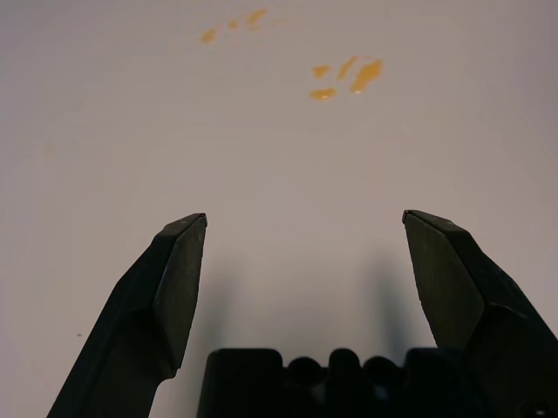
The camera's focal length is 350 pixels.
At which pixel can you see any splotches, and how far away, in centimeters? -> (370, 72), 26.2 centimetres
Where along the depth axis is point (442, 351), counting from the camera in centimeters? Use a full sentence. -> From the viewpoint of this photo, point (442, 351) is 6.0 centimetres away.
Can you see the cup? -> No
